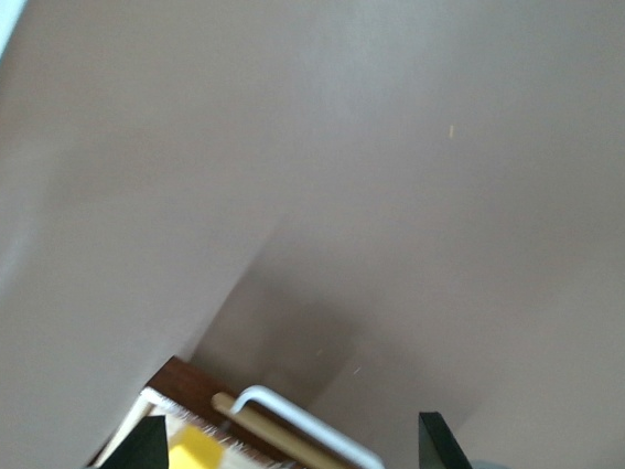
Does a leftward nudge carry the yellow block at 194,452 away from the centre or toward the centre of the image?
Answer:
away from the centre
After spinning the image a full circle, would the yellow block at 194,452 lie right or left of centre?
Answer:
left
